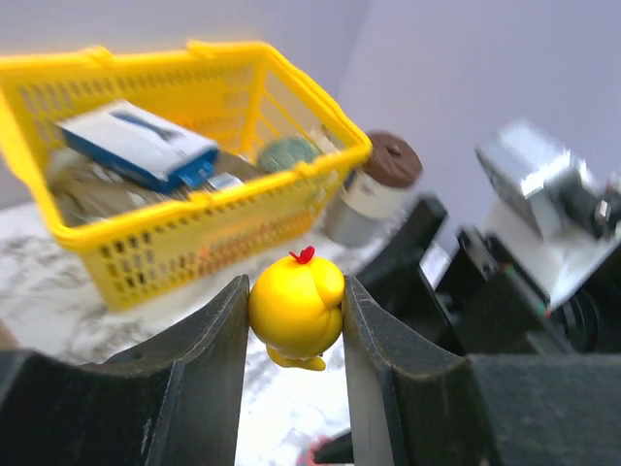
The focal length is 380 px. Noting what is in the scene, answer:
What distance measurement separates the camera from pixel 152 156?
0.50m

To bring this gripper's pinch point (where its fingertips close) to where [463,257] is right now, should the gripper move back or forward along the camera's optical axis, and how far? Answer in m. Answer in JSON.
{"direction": "forward", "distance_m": 0.077}

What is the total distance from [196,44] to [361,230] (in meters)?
0.43

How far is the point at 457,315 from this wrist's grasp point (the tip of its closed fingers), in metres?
0.12

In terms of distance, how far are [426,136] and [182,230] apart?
577 mm

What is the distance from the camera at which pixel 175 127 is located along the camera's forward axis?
563 mm

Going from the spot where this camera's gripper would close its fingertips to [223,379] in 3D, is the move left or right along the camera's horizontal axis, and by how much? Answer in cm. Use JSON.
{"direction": "left", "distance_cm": 1.7}

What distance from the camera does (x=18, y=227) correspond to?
60.8 centimetres

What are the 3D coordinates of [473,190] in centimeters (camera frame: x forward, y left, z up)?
(78.0, -33.1, 9.7)

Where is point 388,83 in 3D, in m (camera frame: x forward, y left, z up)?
(0.850, -0.170, 0.345)

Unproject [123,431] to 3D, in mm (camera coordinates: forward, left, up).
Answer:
(56, 28, -29)

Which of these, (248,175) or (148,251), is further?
(248,175)

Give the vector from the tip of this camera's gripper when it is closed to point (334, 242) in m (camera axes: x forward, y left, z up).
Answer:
(0.624, -0.049, 0.010)

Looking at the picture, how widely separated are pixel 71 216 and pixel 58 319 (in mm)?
229

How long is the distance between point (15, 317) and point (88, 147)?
0.26m

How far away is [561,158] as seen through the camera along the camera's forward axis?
0.15 meters

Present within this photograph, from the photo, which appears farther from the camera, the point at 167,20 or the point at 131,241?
the point at 167,20

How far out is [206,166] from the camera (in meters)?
0.54

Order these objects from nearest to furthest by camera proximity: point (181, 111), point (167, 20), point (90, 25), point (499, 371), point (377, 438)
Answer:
point (499, 371) < point (377, 438) < point (90, 25) < point (167, 20) < point (181, 111)

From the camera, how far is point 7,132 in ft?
1.39

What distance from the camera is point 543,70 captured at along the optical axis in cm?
61.3

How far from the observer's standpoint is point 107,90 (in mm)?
581

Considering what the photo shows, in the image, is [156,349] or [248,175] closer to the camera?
[156,349]

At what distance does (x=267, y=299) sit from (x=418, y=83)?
2.578 feet

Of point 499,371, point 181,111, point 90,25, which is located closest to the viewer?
point 499,371

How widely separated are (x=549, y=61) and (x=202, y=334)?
28.43 inches

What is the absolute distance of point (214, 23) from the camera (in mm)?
637
